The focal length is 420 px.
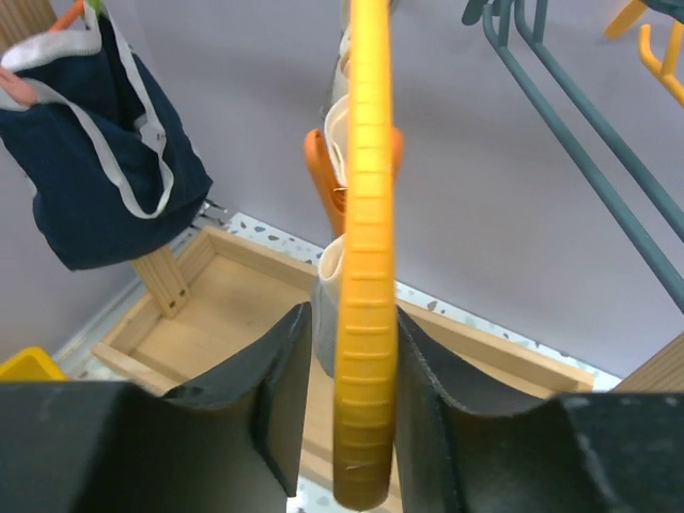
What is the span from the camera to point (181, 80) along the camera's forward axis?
0.572 m

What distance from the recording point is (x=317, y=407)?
52.1 centimetres

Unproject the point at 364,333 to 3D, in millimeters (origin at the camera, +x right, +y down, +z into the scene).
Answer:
(4, 18, 109)

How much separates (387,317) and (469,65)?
33.4cm

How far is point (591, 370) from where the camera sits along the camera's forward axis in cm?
56.0

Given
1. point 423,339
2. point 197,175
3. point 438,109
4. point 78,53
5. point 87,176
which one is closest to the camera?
point 423,339

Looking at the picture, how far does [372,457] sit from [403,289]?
1.754 ft

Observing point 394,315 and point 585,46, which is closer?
point 394,315

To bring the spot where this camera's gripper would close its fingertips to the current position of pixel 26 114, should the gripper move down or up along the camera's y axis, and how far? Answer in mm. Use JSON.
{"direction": "up", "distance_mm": 116}

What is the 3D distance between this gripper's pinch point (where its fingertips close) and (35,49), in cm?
29.9

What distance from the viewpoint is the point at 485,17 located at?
0.332 m

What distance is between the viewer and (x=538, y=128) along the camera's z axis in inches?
14.85

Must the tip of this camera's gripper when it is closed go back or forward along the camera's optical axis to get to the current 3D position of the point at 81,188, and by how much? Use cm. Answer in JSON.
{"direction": "forward", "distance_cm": 18.0}

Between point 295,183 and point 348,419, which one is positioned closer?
point 348,419

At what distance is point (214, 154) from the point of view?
658mm

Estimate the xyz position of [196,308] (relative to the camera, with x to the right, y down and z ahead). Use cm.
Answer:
(-22.4, 6.6, 60.8)

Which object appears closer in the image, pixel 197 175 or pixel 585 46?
pixel 585 46

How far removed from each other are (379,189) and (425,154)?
36.2cm

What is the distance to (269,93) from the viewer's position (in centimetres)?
50.9

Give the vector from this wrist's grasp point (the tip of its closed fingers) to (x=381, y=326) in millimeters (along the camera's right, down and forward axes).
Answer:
(9, -1, -40)

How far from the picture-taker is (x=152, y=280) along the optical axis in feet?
1.746

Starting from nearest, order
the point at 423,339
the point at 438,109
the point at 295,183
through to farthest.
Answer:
the point at 423,339 < the point at 438,109 < the point at 295,183

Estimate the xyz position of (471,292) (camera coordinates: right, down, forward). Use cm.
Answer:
(16.9, 4.1, 58.4)

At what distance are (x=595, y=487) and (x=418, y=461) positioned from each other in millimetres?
41

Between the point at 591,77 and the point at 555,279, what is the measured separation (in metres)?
0.240

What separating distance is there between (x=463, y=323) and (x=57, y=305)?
57.4 centimetres

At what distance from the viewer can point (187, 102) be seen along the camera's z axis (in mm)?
599
